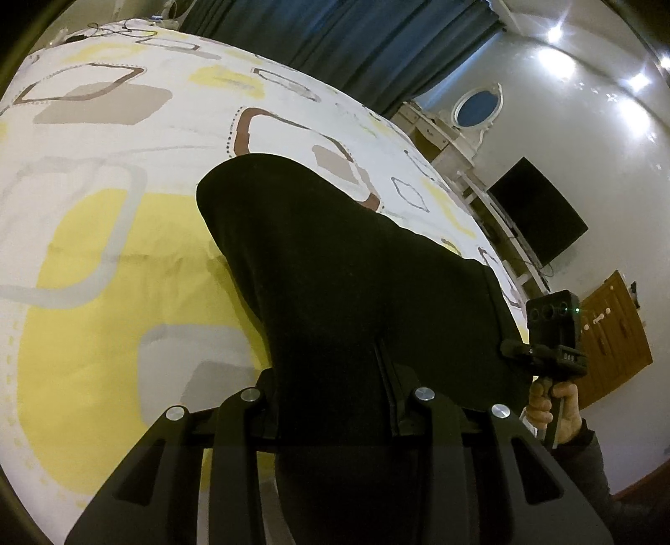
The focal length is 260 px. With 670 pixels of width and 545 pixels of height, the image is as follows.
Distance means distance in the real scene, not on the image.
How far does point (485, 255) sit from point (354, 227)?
781mm

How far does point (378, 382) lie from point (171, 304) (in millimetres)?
121

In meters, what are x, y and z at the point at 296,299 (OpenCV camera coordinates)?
(-0.018, 0.008, 0.108)

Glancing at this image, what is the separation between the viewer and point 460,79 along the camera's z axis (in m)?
2.379

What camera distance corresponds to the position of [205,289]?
0.147 metres

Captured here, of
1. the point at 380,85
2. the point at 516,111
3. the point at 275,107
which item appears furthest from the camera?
the point at 380,85

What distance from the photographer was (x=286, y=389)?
0.084 metres

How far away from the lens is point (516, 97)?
1.793 m

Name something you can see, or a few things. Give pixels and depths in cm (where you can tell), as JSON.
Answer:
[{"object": "black pants", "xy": [335, 268], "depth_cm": 12.7}, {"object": "bed", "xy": [105, 252]}]

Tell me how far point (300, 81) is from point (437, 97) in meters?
2.893

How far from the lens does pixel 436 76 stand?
240.1cm

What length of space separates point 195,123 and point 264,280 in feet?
0.925

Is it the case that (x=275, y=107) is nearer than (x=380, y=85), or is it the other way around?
(x=275, y=107)

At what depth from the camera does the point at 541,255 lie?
5.027ft

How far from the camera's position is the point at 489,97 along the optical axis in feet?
6.778

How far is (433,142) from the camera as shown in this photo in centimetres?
223.7

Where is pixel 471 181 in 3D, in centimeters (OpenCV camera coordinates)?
(127.9, -95.4, 211.3)

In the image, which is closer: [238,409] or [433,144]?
[238,409]
